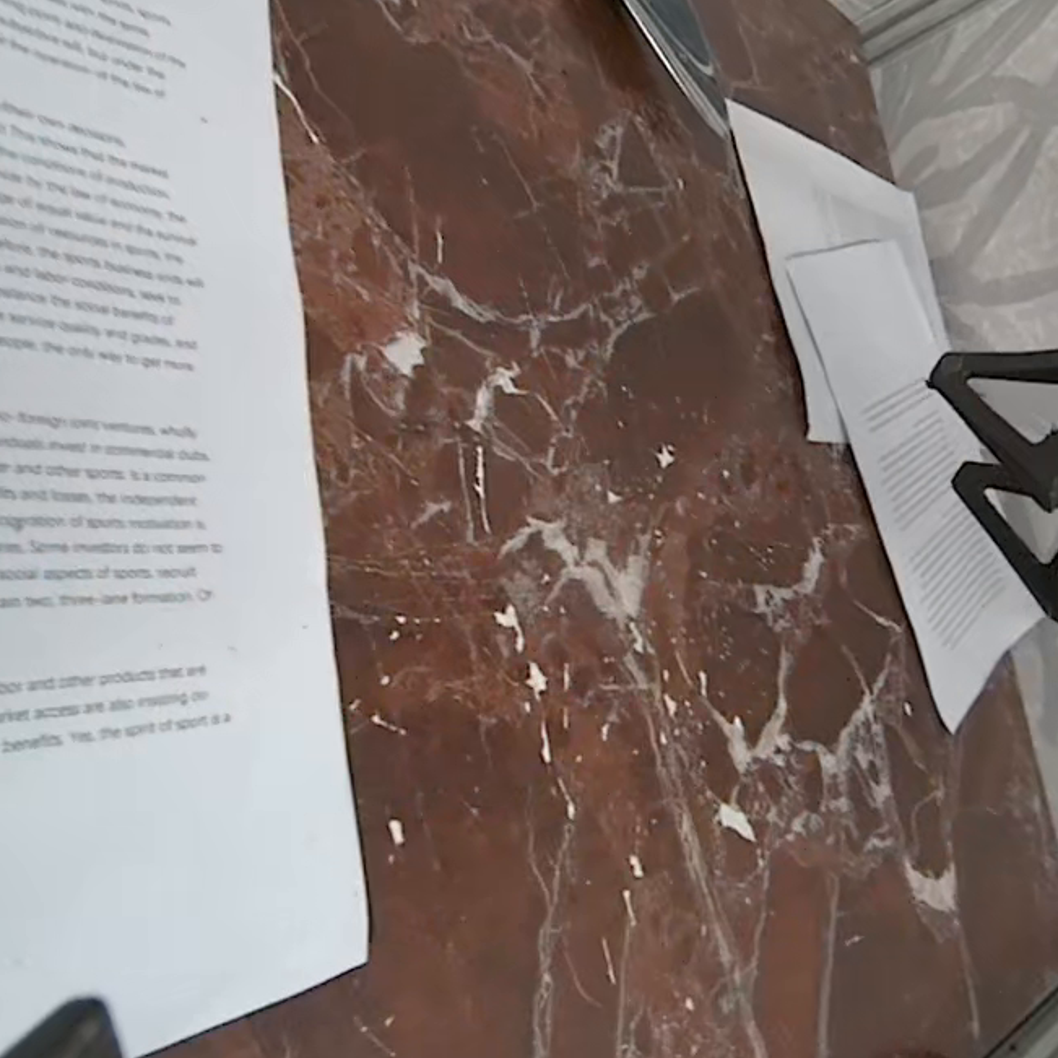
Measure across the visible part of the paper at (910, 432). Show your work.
Physical size ≈ 29.6 cm
Edge pixels: (848, 248), (991, 668)
Size in pixels = √((991 − 848)² + (668 − 248)²) = 444 px
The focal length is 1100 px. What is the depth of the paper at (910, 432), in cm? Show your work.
Depth = focal length × physical size ÷ size in pixels = 1100 × 29.6 ÷ 444 = 73.3 cm
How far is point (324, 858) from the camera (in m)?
0.315
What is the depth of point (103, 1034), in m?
0.091
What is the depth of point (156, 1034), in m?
0.266
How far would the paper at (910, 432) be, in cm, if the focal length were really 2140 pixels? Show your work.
Depth = focal length × physical size ÷ size in pixels = 2140 × 29.6 ÷ 444 = 142.7 cm
